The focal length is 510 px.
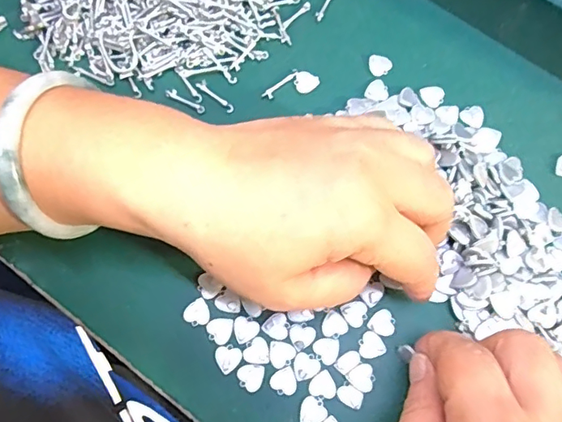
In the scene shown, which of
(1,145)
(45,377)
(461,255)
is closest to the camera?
(45,377)

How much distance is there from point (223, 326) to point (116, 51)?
0.158 m

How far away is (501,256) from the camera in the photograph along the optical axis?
0.777 feet

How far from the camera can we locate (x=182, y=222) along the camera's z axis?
0.589 ft

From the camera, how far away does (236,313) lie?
23.9cm

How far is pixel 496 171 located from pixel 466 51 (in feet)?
0.243

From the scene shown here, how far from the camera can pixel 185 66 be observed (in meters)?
0.273

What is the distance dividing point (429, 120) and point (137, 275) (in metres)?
0.167

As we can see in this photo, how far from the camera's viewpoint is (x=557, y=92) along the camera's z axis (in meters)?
0.272

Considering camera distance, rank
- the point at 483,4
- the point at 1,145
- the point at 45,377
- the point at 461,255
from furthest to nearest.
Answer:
the point at 483,4
the point at 461,255
the point at 1,145
the point at 45,377

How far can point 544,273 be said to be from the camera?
237mm

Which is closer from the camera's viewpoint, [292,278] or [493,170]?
[292,278]

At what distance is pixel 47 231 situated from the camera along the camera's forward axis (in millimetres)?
204

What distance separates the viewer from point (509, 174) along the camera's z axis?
0.251 meters

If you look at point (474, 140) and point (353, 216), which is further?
point (474, 140)

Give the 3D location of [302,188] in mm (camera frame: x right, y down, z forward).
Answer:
(7, -8, 177)

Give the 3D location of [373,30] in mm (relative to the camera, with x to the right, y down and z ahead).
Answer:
(52, -101, 283)

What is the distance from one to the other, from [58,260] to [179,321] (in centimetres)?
6.8

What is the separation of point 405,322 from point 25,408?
161 mm

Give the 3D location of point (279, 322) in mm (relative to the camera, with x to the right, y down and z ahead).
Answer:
(-1, 52, 238)

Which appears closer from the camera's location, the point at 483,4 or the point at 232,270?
the point at 232,270

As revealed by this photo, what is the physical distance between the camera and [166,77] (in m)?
0.274

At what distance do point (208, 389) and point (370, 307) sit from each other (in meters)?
0.084
